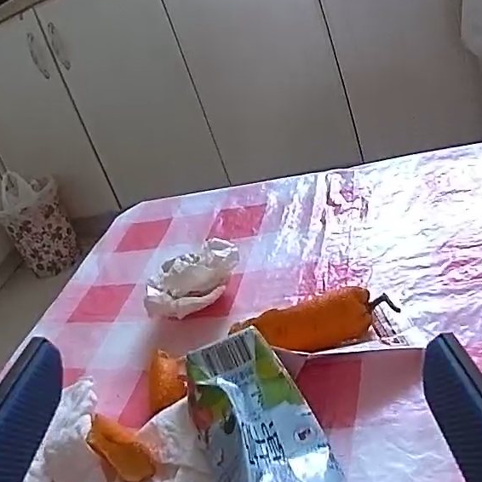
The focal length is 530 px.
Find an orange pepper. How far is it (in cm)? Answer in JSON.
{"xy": [316, 318], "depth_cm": 33.7}
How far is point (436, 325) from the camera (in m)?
0.324
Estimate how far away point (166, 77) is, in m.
1.325
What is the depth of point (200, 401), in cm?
26.5
